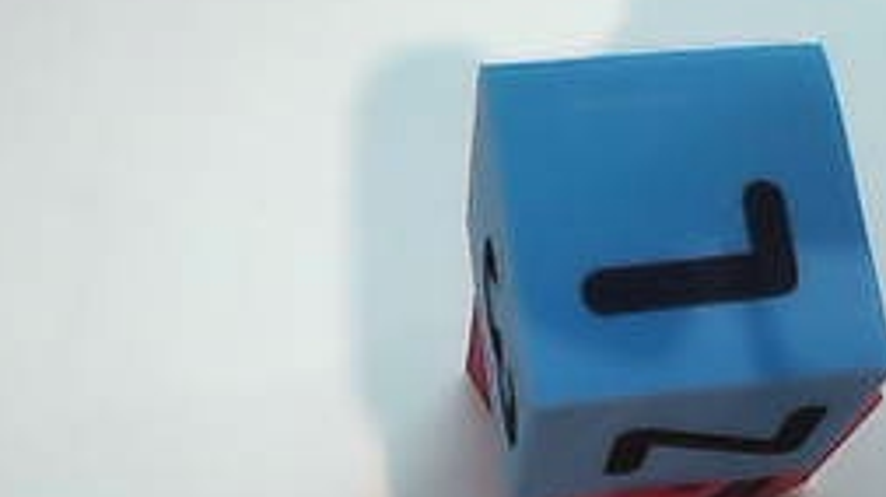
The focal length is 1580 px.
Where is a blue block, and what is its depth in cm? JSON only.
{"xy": [681, 320], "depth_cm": 21.2}
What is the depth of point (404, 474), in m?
0.302
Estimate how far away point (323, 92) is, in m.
0.328
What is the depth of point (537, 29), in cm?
34.1
